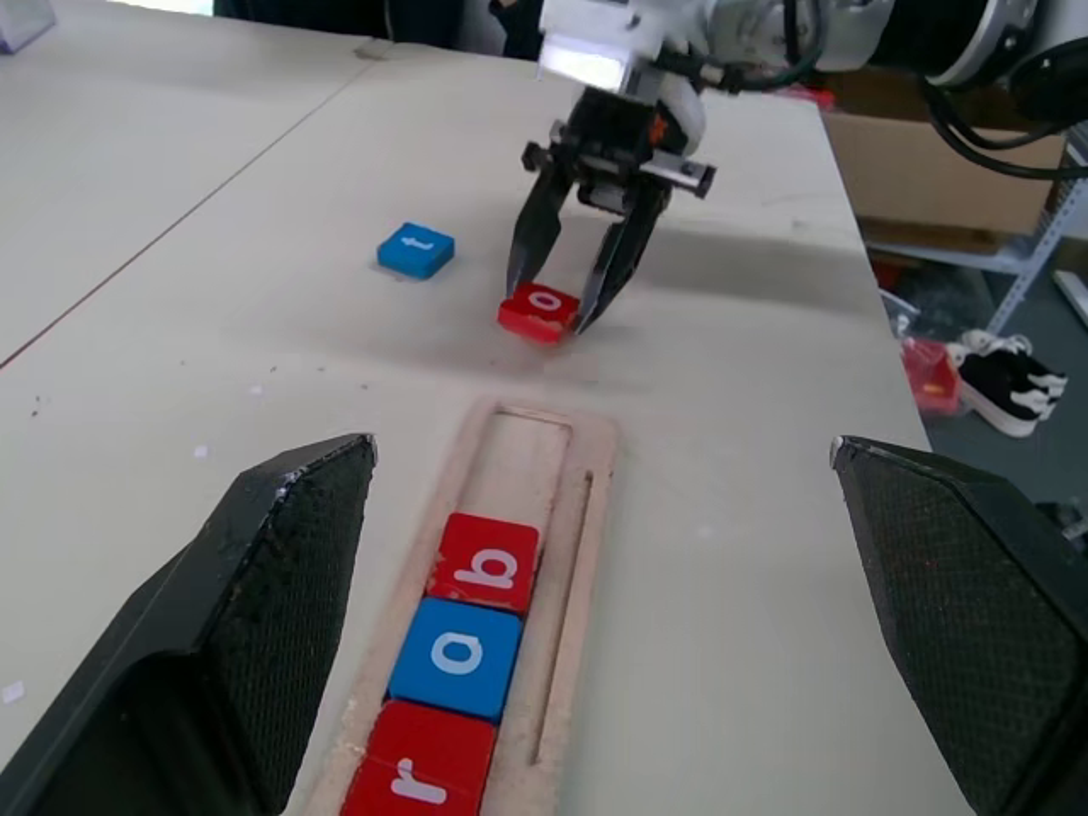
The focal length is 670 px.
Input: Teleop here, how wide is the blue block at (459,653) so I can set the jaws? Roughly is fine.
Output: 3 cm
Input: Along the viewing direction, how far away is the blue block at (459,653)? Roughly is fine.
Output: 18 cm
